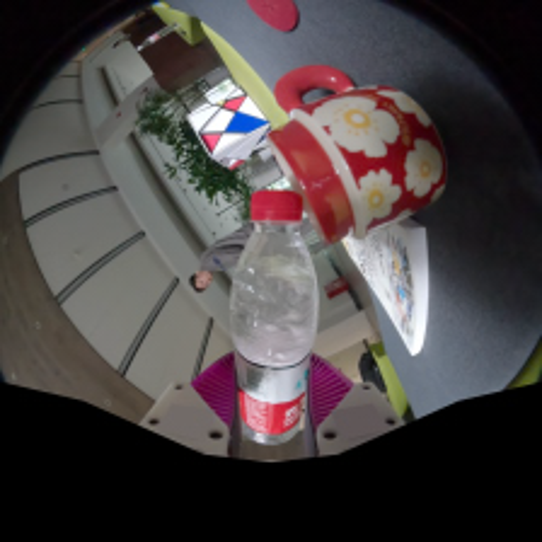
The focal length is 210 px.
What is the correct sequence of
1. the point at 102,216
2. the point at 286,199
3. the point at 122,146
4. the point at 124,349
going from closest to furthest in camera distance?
the point at 286,199, the point at 124,349, the point at 102,216, the point at 122,146

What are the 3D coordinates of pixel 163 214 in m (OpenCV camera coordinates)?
(-2.614, -1.359, 4.527)

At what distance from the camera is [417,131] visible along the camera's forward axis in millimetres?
65

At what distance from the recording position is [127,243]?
307.2cm

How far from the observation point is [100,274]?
226.6 cm

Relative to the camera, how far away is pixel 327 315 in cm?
475.3

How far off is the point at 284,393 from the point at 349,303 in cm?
496.6

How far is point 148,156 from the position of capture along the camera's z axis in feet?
15.058

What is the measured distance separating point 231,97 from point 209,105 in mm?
75

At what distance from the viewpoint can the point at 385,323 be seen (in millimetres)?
510

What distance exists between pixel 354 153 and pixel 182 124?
13.109 ft

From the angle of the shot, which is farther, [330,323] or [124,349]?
[330,323]

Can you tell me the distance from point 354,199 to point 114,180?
480.9 centimetres

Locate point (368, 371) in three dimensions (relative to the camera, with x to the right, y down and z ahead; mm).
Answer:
(747, 774, 1361)

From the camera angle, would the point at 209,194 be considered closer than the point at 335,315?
Yes

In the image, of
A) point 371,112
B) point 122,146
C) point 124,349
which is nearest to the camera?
point 371,112

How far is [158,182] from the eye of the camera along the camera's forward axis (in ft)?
16.068

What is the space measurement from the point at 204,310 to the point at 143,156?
468.5 centimetres

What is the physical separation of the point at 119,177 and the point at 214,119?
4.383 meters

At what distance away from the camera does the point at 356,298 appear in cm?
461.2

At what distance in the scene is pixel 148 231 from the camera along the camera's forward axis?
3722 mm

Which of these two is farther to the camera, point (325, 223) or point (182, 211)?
point (182, 211)

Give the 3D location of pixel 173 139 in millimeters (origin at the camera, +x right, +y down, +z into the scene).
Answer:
(-1753, -2338, 2924)
